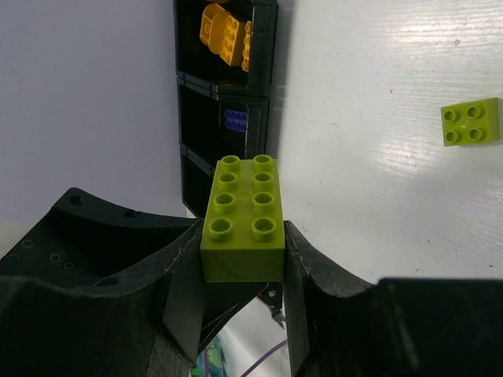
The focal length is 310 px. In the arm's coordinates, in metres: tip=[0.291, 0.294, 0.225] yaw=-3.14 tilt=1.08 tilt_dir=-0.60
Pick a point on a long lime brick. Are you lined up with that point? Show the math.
Long lime brick: at (242, 206)
Going straight down, the gripper lands at: (461, 163)
Gap right in the picture: about 0.006 m, ignoring height (the point only appears left of the landing spot because of the viewpoint)
Gap up in the picture: about 0.013 m, ignoring height (the point only appears below the landing spot because of the viewpoint)
Picture right, in the arm's axes = (cos(yaw), sin(yaw)) = (cos(-3.14), sin(-3.14)) = (-1.000, -0.002)
Picture up, in the arm's axes = (-sin(yaw), cos(yaw)) = (0.002, -1.000)
Move = gap right * picture right + gap up * picture up = 0.006 * (-1.000, -0.002) + 0.013 * (0.002, -1.000) = (-0.006, -0.013) m
Target = tip + move = (0.291, 0.294) + (-0.006, -0.013) = (0.285, 0.281) m
Length of the move = sqrt((-0.006)^2 + (-0.013)^2) = 0.014 m
Lined up (within 0.02 m)? 0.014 < 0.02, so yes
